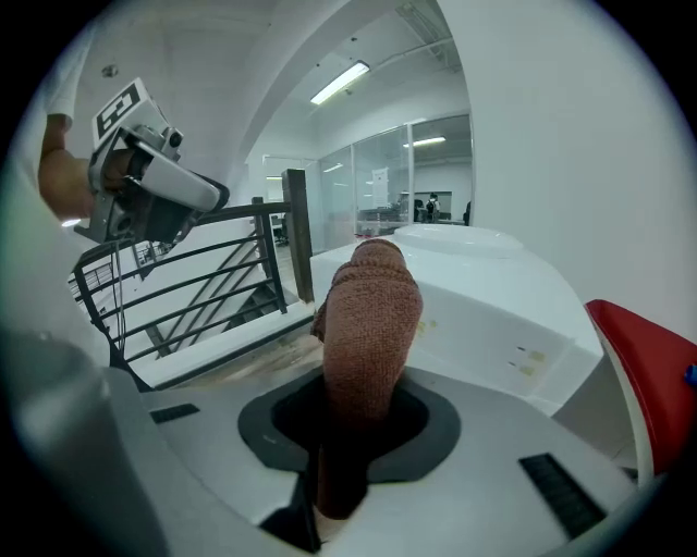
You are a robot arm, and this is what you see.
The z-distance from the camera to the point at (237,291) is 1.14 meters.
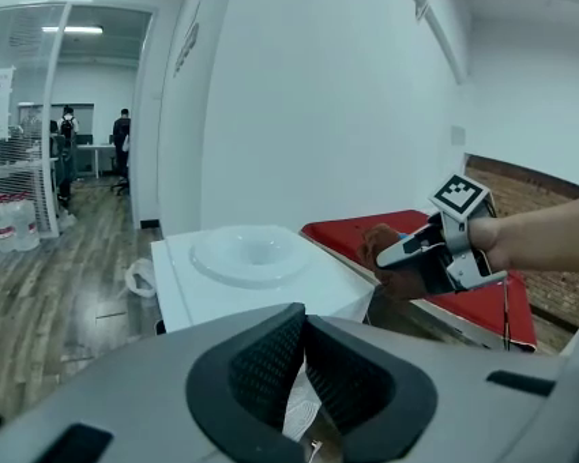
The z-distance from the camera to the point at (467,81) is 1.40 meters.
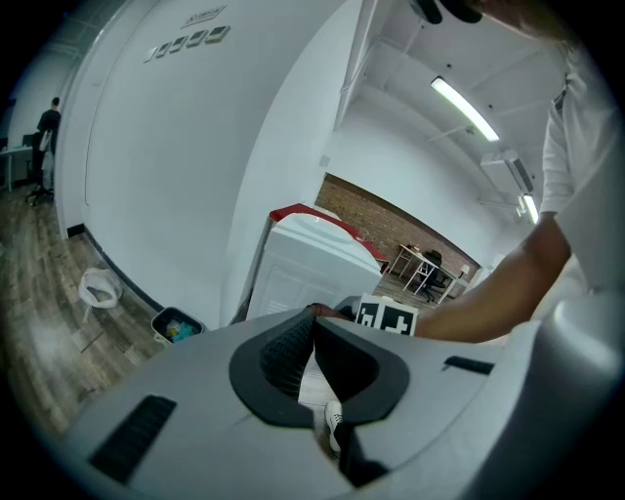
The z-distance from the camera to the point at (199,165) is 0.37 meters.
